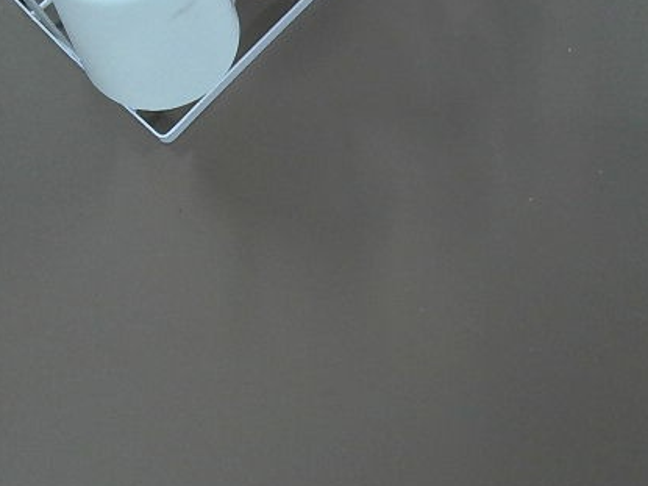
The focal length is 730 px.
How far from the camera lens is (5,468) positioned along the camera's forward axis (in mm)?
397

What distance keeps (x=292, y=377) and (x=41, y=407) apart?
136mm

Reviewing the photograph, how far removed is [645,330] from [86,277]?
31.9 centimetres

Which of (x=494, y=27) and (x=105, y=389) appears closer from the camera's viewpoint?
(x=105, y=389)

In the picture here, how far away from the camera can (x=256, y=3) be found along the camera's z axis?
1.393ft

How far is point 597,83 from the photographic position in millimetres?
430

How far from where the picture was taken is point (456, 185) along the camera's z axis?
42.1 cm

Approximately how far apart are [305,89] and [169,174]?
92mm

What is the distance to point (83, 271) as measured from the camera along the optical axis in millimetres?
407

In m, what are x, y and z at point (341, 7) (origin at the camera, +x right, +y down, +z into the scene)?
(0.010, -0.141, 0.427)

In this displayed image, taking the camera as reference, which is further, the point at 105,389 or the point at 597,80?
the point at 597,80

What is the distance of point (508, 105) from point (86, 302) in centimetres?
26.7

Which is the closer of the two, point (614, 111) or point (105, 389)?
point (105, 389)

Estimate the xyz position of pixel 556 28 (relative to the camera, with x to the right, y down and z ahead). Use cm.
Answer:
(14.1, -13.0, 43.2)

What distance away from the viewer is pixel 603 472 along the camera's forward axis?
0.410 metres

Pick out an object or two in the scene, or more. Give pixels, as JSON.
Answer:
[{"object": "wire cup rack", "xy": [230, 77]}]

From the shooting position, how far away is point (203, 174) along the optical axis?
415 millimetres

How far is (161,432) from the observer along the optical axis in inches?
15.81
